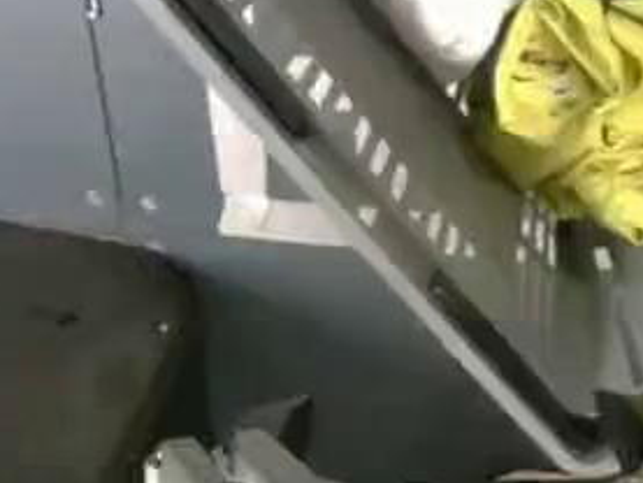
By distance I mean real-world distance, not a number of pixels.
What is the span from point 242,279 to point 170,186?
96 millimetres

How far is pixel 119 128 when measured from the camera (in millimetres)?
595

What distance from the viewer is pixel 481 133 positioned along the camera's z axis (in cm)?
46.8

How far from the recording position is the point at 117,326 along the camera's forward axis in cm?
58.4

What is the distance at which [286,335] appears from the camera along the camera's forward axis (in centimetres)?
66.9

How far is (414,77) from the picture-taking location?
1.480 ft

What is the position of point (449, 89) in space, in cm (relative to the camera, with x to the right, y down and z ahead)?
(8.0, -9.4, 46.6)

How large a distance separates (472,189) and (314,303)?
228mm

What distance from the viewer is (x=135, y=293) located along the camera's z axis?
0.618 meters

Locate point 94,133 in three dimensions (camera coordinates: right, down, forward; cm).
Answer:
(-16.9, -8.2, 60.3)

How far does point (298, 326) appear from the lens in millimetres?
662

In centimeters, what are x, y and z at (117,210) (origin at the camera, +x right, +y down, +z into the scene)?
(-15.9, -2.5, 63.4)

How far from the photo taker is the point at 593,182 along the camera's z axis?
45.4 cm

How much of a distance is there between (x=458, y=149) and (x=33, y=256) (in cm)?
36.3

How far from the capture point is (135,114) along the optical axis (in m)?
0.586
